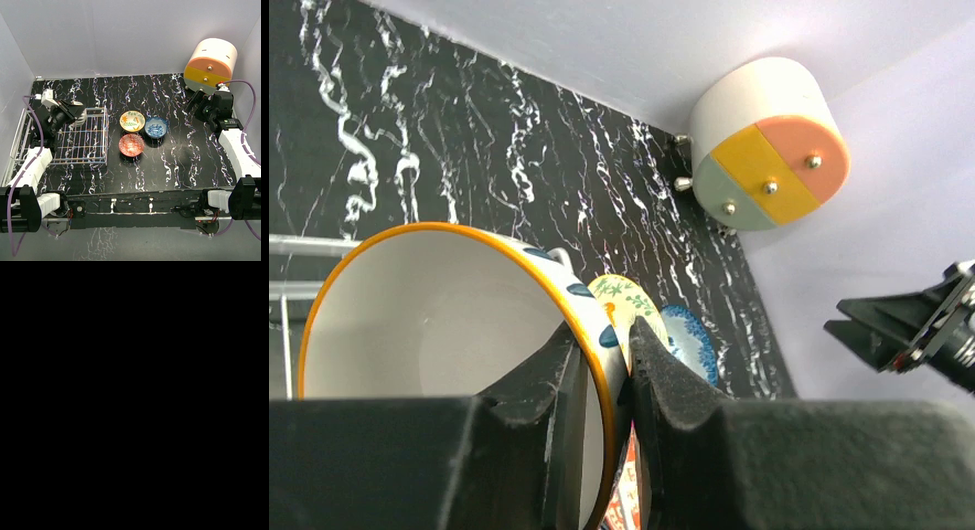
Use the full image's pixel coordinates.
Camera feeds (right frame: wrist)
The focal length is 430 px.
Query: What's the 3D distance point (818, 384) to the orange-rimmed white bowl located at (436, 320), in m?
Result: 0.826
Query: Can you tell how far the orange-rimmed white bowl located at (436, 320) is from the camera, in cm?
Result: 16.7
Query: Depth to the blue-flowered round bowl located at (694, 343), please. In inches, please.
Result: 21.0
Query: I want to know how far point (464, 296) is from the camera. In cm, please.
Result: 16.4
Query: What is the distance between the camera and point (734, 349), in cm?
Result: 69.0
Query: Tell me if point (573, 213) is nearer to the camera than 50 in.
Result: yes
